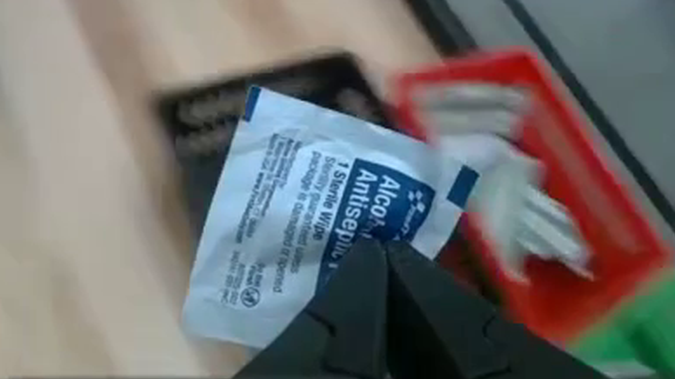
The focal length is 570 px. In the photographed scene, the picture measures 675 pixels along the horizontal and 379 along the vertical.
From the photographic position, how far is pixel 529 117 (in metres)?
0.35

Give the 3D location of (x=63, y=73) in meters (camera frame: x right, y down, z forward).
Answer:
(-0.142, -0.060, 0.287)

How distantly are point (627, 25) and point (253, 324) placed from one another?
243.9cm

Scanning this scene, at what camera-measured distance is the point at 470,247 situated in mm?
267

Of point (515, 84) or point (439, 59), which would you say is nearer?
point (515, 84)

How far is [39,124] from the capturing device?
0.27m

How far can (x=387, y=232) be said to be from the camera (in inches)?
4.40

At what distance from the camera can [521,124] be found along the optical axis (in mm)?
357

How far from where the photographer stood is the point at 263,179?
0.11m

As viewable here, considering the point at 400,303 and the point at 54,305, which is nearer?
the point at 400,303

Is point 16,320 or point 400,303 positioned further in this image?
point 16,320

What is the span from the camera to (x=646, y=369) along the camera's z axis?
0.33 metres

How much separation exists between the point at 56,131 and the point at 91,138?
1.6 cm

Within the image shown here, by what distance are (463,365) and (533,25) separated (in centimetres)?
207.2

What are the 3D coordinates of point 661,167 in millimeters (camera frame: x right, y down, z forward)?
(1056, -73, 1835)

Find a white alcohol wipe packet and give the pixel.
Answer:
(315, 219)

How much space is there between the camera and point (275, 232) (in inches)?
4.39

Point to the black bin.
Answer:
[197,122]

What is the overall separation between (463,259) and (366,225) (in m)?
0.17
